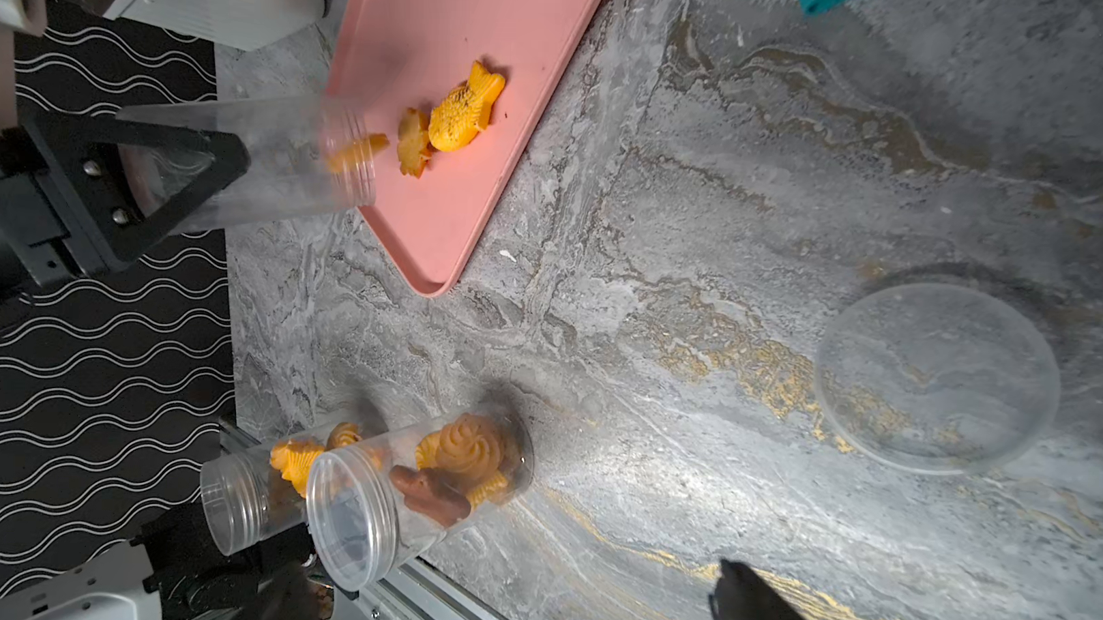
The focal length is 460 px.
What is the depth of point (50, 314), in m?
0.557
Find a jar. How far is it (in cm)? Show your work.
Position in the image: (413, 484)
Endpoints: (387, 433), (446, 536)
Size in the image = √((446 − 387)² + (536 − 433)²) = 119 px
Actual size ≈ 6.1 cm
Depth = focal length × actual size ÷ size in the image = 460 × 6.1 ÷ 119 = 23.6 cm
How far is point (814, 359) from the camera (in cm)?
19.0
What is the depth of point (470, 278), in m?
0.320
